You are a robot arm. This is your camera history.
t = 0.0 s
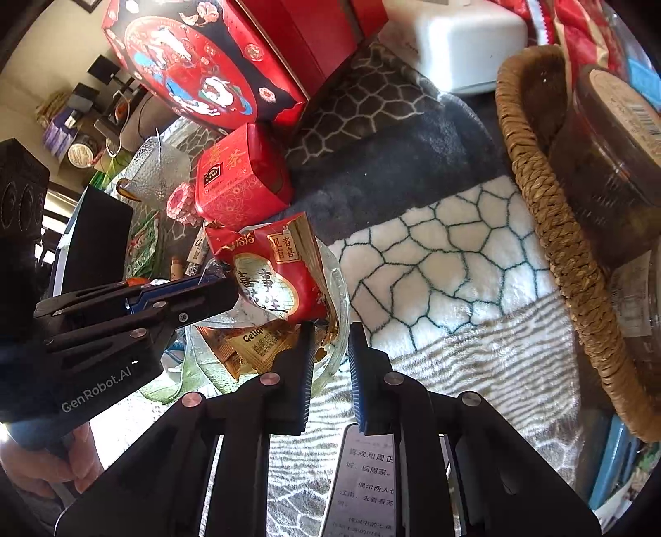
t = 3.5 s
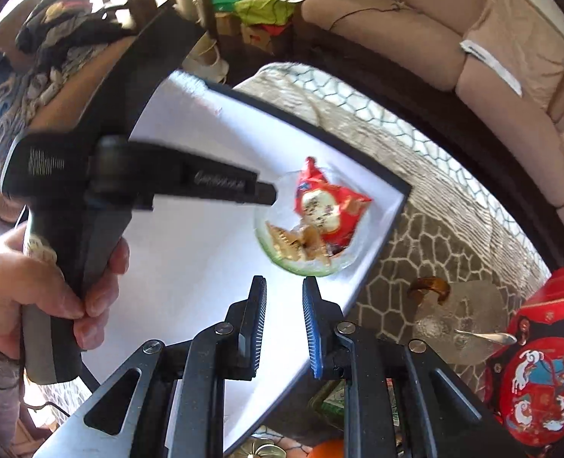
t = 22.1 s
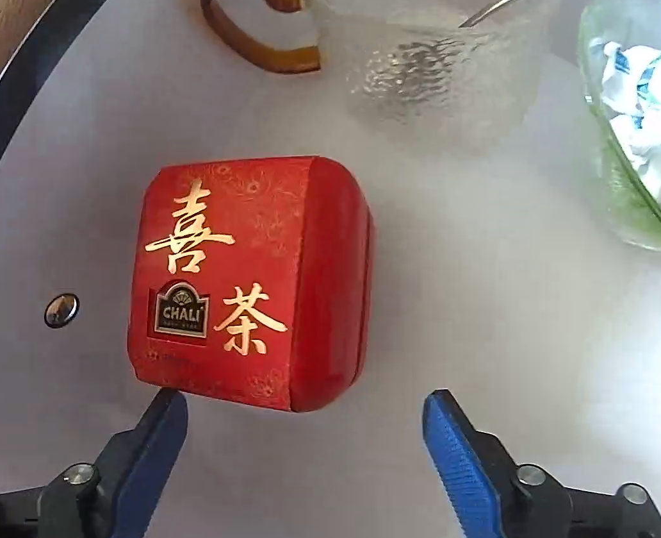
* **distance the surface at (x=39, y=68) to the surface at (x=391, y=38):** 15.7 centimeters.
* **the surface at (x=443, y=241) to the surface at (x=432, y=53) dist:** 9.2 centimeters.
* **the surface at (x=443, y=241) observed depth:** 15.5 centimeters.
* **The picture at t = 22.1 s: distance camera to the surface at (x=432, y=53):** 16.5 centimeters.
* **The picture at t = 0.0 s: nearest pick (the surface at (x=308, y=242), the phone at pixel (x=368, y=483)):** The surface at (x=308, y=242).
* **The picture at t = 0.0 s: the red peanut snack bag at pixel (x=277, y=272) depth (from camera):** 10.6 centimeters.
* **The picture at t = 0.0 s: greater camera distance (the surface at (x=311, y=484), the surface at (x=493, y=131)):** The surface at (x=493, y=131).
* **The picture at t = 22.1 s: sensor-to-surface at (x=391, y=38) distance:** 17.1 centimeters.
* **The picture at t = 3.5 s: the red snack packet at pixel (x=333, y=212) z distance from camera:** 18.1 centimeters.
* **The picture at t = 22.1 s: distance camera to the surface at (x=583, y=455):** 12.8 centimeters.
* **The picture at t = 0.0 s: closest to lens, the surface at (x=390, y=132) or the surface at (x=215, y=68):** The surface at (x=215, y=68).
